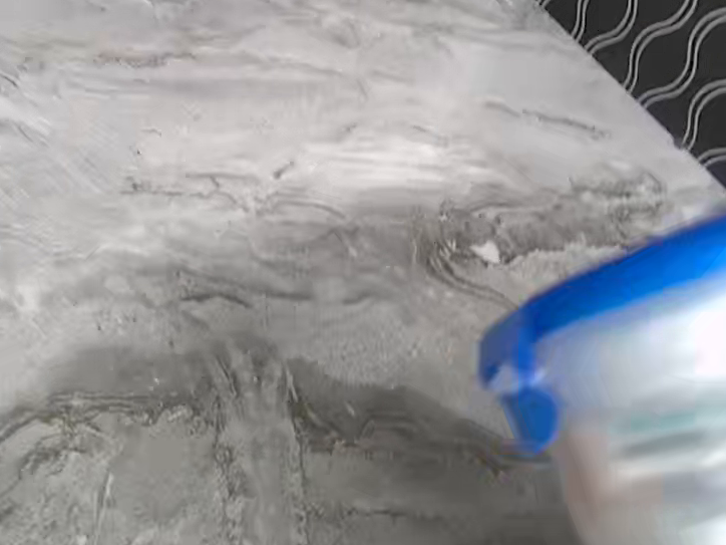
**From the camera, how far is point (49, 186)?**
Measured from the camera, point (49, 186) is 35.5 cm away.

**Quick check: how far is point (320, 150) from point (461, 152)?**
The estimated distance from point (461, 152) to point (320, 150) is 12.1 cm.

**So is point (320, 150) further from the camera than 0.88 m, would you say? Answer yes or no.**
no

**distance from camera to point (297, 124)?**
Point (297, 124) sits 48.0 cm from the camera.

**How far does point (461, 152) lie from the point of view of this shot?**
Point (461, 152) lies at roughly 54.0 cm from the camera.

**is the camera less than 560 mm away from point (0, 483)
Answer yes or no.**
yes

